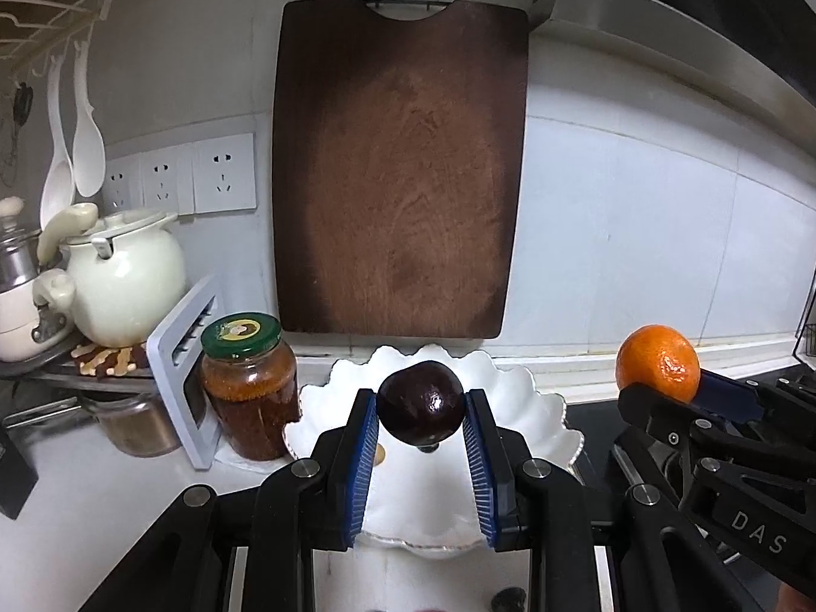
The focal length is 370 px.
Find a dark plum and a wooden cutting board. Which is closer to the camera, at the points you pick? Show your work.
Dark plum: at (420, 403), depth ~ 11.1 cm
Wooden cutting board: at (395, 168), depth ~ 36.3 cm
Depths: 11.1 < 36.3
Closer to the camera: dark plum
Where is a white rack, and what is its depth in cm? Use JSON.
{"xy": [178, 376], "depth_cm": 28.5}
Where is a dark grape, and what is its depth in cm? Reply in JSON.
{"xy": [508, 602], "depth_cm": 20.8}
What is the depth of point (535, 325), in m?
0.482
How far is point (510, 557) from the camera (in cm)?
26.5
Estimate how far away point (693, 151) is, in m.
0.387
